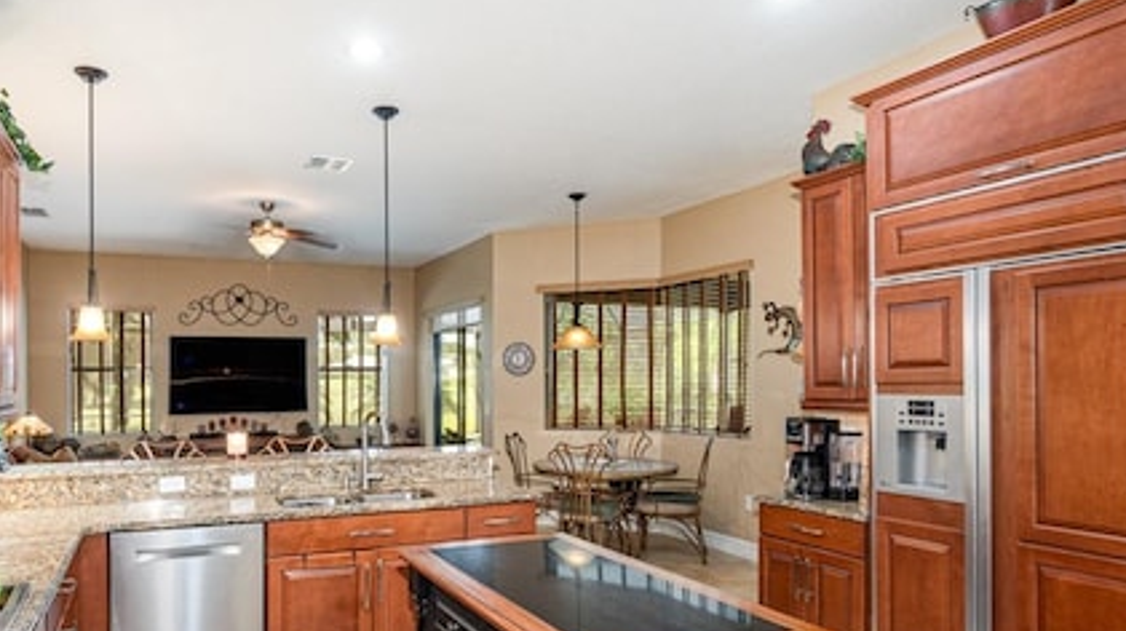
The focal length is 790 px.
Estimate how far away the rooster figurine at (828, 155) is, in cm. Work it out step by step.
Edges: (800, 149), (864, 149)
Real span: about 29.8 cm
Apparent span = 864 - 800 = 64 px
Distance = focal length * real span / apparent span = 790 * 29.8 / 64 = 367.8 cm
